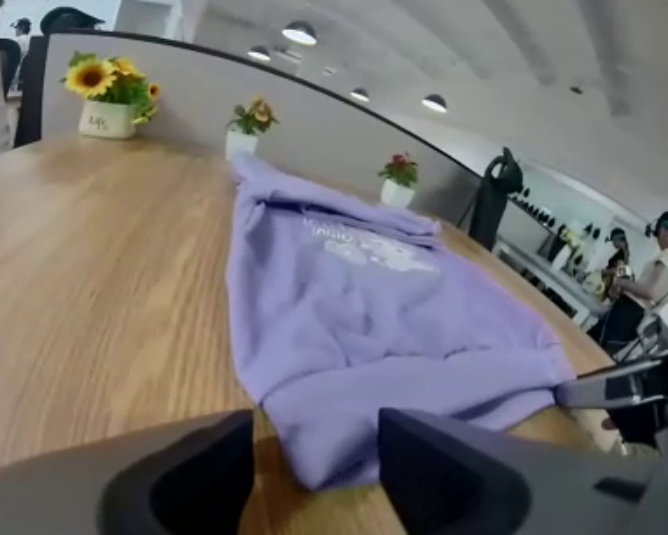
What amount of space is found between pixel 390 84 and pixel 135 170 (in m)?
6.846

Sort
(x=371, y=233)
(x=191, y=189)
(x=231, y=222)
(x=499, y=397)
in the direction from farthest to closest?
1. (x=371, y=233)
2. (x=191, y=189)
3. (x=231, y=222)
4. (x=499, y=397)

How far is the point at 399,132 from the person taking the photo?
36.32 inches

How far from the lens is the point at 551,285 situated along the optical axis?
1326 mm

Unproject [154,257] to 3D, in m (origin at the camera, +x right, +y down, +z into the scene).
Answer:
(-0.139, -0.009, 0.179)

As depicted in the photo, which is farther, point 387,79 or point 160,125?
point 387,79

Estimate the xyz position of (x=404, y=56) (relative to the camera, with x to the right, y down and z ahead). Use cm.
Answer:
(163.2, -471.1, 499.2)

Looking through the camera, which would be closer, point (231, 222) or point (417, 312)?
point (417, 312)

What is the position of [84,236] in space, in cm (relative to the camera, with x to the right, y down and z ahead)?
(-20.0, -2.8, 16.1)

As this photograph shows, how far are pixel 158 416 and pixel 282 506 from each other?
2.54 inches

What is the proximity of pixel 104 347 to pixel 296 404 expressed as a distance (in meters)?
0.103

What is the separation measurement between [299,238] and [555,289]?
1.680 metres

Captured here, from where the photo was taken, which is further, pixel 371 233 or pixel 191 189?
pixel 371 233

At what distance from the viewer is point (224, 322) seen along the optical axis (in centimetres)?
15.4

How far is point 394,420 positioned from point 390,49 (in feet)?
22.872

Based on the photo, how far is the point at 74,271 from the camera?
0.428 feet

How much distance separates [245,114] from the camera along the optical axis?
0.502m

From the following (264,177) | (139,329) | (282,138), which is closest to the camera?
(139,329)

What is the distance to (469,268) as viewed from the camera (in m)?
0.408

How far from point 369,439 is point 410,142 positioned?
1067 mm

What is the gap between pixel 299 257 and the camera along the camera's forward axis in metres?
0.236

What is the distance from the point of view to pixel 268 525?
0.232ft

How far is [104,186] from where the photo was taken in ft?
0.800
